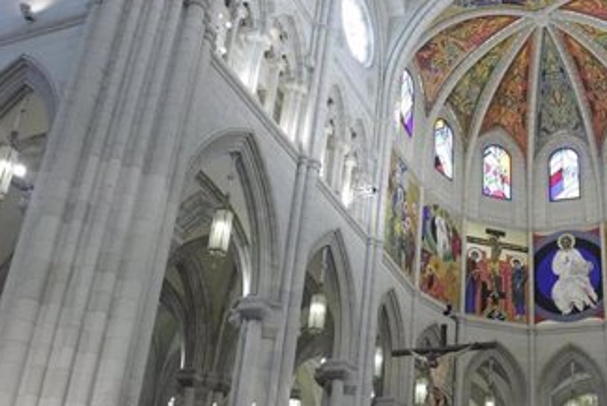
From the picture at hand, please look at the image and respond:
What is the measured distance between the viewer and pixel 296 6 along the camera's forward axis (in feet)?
54.8

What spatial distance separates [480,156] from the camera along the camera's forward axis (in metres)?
24.0

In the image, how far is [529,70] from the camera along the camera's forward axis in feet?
77.7

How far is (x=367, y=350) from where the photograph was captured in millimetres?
16682

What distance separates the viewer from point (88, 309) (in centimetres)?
989

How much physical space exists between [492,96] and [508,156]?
199 cm

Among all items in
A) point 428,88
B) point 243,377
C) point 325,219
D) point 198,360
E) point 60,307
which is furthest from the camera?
point 428,88

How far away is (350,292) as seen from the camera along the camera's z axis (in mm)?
17033

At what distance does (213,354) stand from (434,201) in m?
7.62

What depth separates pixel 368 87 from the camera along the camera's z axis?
64.2 feet

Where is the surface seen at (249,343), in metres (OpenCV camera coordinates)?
(-0.92, 2.43, 13.49)

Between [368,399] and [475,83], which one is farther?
[475,83]

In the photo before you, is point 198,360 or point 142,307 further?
point 198,360

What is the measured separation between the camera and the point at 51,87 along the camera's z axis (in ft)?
40.9

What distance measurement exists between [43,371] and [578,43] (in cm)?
1859

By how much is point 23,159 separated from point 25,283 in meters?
7.45

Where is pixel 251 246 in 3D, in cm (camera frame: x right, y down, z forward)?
(-93, 81, 1457)

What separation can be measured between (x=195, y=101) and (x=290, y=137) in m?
3.61

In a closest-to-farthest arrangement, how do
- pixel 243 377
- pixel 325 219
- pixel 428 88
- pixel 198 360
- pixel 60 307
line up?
pixel 60 307 → pixel 243 377 → pixel 325 219 → pixel 198 360 → pixel 428 88

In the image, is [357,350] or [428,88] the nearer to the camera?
[357,350]

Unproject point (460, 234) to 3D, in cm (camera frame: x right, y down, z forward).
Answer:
(465, 93, 2255)

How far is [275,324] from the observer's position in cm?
1367

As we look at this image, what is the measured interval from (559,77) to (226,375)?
1348 cm
